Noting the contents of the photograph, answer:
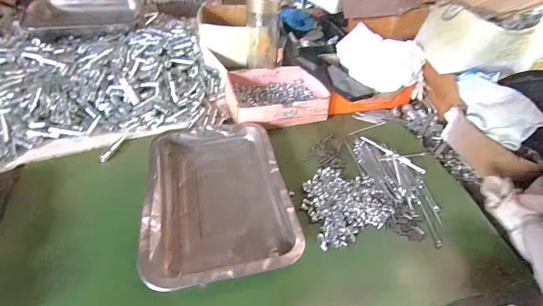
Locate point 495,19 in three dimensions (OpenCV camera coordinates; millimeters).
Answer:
(326, -194, 427)

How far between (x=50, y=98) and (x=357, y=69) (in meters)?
0.576

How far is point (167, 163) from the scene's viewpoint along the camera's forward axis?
0.450 m

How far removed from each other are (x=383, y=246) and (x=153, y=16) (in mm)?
824

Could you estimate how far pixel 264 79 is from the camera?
606 mm

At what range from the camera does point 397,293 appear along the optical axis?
612 millimetres

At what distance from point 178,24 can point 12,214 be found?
0.518 metres

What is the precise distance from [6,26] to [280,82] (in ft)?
2.253

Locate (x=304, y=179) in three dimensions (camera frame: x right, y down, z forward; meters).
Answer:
(0.052, 0.042, 0.456)

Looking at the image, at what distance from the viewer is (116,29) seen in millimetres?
735

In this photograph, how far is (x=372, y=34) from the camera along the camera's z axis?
593 millimetres

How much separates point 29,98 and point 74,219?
25.6cm

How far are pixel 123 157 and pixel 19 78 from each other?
27.1cm

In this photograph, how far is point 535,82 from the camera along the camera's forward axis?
46.2 cm

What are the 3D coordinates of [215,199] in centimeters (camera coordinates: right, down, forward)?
(-8.2, 6.7, 42.6)

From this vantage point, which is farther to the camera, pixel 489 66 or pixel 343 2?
pixel 343 2

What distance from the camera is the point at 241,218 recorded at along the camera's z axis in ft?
1.326

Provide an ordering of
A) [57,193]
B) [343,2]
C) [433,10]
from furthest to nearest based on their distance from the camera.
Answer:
[343,2]
[433,10]
[57,193]

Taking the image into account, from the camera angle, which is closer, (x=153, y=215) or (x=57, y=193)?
(x=153, y=215)

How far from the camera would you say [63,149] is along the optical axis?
476mm

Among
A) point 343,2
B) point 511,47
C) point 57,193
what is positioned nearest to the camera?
point 57,193

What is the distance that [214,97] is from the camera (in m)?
0.589
